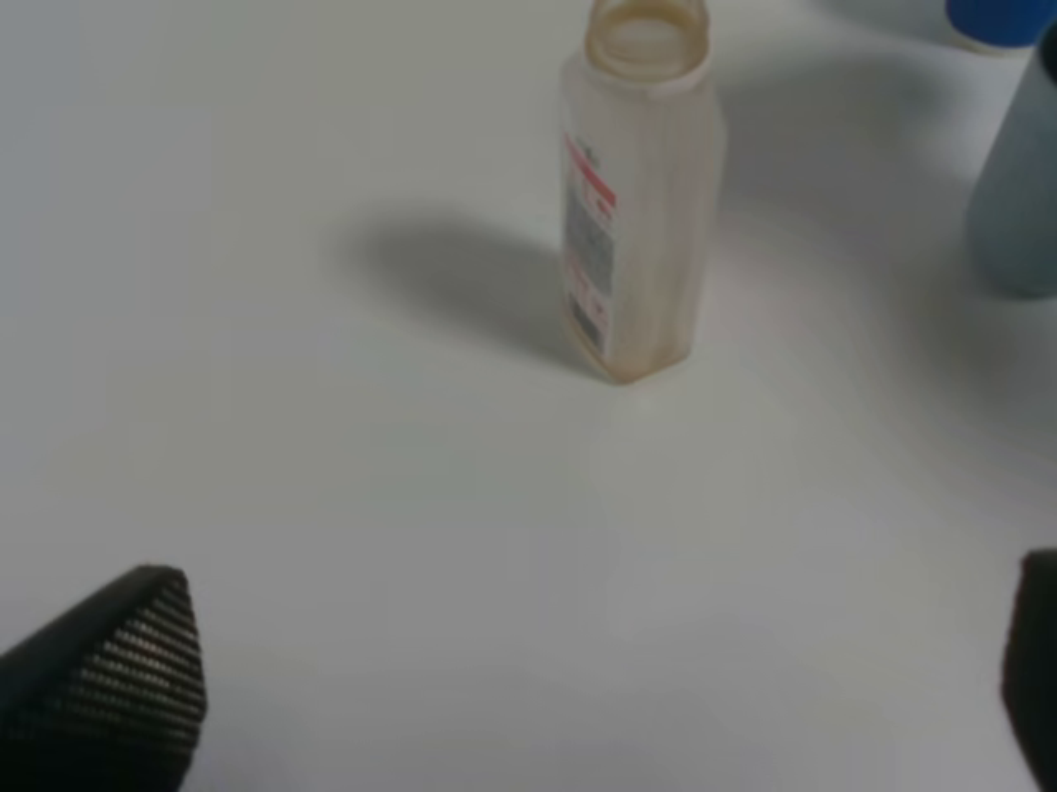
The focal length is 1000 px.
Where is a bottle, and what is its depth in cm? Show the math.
Pixel: (644, 147)
Edge pixels: (565, 191), (717, 191)
Apparent size = 717 - 565 = 152 px
Real size ≈ 4.9 cm
Depth = focal length · real size / apparent size = 1000 · 4.9 / 152 = 32.2 cm
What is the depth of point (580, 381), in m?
0.391
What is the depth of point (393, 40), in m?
0.539
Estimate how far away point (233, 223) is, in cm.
45.2
